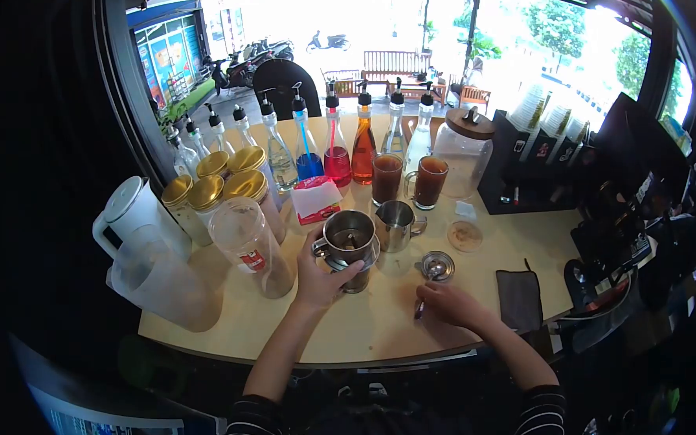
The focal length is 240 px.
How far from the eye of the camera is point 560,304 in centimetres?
38.5

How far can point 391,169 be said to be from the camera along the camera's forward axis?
0.517 meters

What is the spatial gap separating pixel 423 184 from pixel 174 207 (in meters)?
0.575

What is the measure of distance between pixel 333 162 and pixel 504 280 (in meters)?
0.497

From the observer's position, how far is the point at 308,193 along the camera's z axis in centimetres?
53.7

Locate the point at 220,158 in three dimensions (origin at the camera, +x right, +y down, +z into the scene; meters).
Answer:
(-0.345, -0.158, 0.571)

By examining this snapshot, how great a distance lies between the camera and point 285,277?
45.6cm

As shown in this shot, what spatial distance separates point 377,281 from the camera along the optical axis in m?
0.476

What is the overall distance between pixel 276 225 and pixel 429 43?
9.599 metres

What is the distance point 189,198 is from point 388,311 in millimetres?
526

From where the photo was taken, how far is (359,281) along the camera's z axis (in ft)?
1.458

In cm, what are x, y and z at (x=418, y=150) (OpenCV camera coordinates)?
(17.9, -17.2, 58.1)

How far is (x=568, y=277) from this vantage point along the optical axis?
420 millimetres

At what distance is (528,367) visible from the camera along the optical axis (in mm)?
243

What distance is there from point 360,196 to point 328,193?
11.5 centimetres

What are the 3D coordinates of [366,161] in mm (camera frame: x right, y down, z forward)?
(45, -141, 597)

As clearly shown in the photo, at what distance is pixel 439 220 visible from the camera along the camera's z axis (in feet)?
1.862
